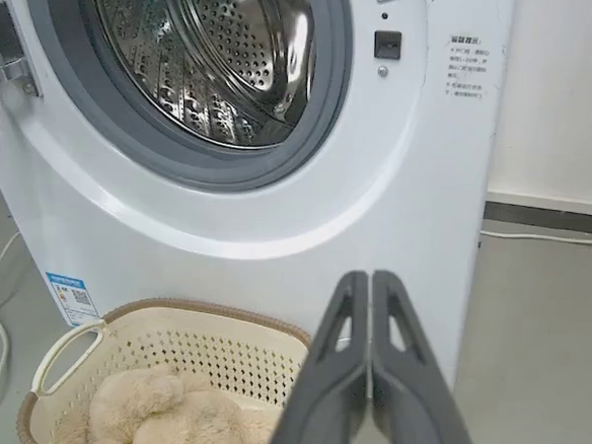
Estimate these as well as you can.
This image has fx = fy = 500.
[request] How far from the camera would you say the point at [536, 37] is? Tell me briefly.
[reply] Depth: 828 millimetres.
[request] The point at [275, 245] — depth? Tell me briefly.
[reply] 575 millimetres or so.
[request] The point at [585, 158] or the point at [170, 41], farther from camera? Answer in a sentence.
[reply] The point at [585, 158] is further away.
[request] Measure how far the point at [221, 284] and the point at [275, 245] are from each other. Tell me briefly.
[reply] Approximately 103 millimetres.
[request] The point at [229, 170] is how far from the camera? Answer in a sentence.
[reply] The camera is 560 millimetres from the point at [229, 170].
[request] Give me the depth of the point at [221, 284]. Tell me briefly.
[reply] Estimated at 633 millimetres.
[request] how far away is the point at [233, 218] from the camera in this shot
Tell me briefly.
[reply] Around 589 millimetres.
